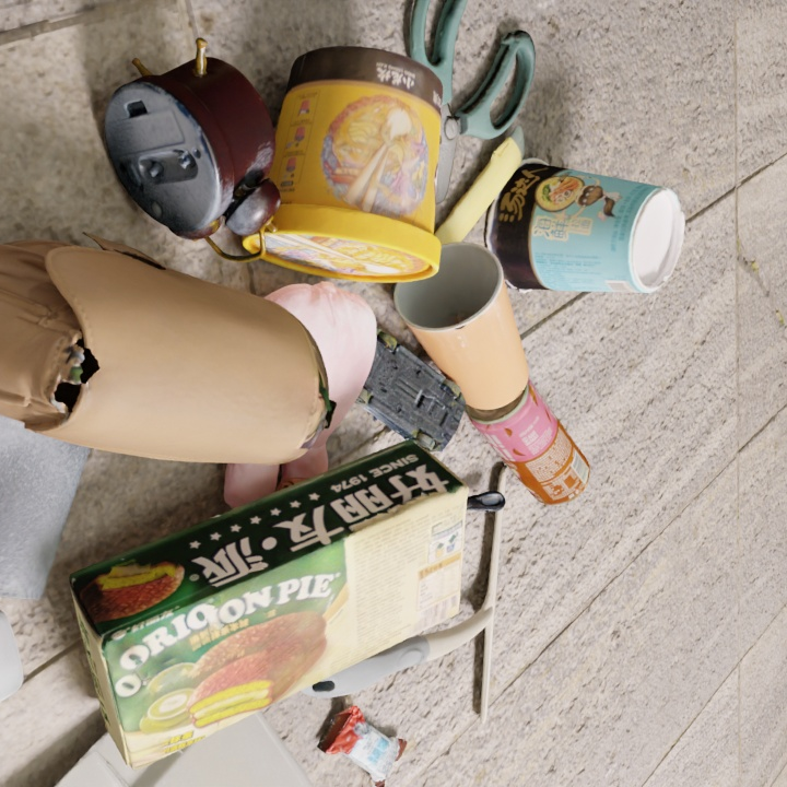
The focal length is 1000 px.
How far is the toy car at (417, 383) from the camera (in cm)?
73.1
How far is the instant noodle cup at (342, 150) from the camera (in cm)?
60.2
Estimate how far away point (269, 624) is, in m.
0.580
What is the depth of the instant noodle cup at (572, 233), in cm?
78.2
